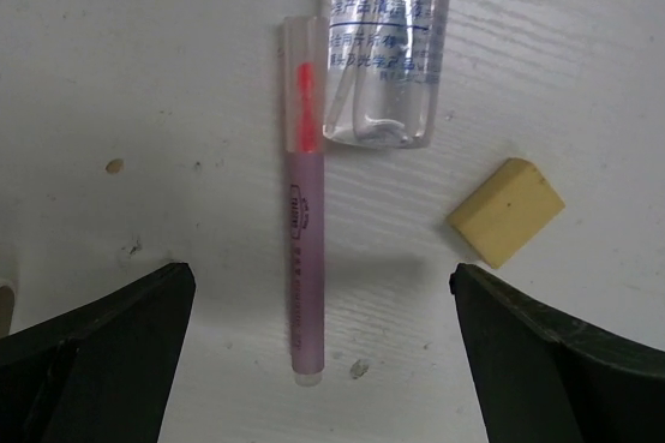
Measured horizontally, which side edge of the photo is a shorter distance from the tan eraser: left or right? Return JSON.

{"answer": "right"}

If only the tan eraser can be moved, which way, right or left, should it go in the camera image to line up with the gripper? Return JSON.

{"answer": "left"}

